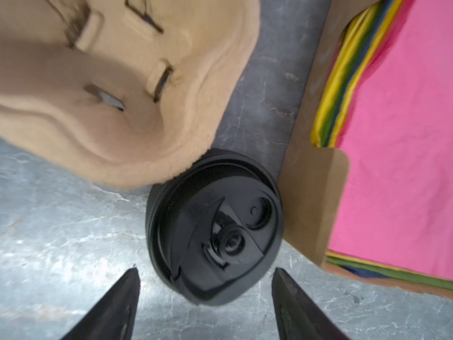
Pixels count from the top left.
[request] If the camera wanted to lean toward the napkins at 421,121, which way would it lean, right or left? Return JSON.
[reply] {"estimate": "right"}
[request] Moving sideways, through which edge could the napkins at 421,121 leave the frame only after the longer trip: left or right? Return JSON.
[reply] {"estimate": "left"}
